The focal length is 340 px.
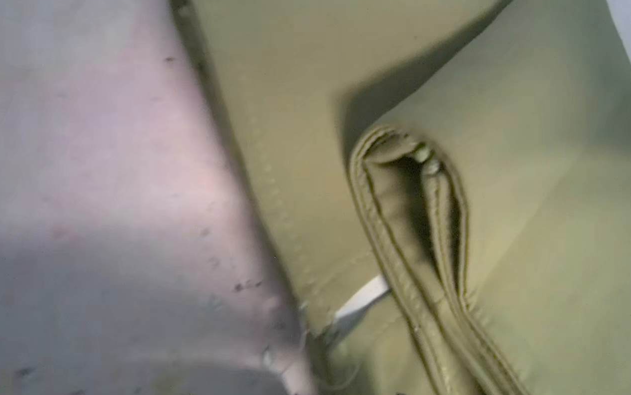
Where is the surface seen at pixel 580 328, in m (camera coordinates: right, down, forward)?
(0.106, 0.048, 0.121)

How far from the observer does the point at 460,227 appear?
93 millimetres

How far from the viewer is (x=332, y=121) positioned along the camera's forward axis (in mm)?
103

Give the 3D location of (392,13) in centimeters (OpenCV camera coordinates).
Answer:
(2.9, -6.2, 12.3)

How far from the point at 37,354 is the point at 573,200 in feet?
0.587

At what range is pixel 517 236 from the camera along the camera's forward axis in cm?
11.3

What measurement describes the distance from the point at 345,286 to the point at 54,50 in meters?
0.090

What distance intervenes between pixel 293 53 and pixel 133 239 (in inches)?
2.51

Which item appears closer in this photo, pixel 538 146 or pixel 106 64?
pixel 106 64

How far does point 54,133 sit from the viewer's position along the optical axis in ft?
0.275

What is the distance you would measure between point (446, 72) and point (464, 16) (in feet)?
0.165

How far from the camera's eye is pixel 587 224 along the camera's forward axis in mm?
133

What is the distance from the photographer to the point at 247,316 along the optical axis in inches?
3.72

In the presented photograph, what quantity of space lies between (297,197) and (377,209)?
0.084ft

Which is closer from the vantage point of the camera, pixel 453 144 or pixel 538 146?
pixel 453 144

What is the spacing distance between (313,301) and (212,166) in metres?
0.044

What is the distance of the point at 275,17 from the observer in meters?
0.103

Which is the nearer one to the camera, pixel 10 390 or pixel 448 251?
pixel 10 390

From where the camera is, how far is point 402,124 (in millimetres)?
89

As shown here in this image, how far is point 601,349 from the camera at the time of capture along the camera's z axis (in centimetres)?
12.5

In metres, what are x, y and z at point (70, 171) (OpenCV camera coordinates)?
(-0.056, -0.005, 0.084)
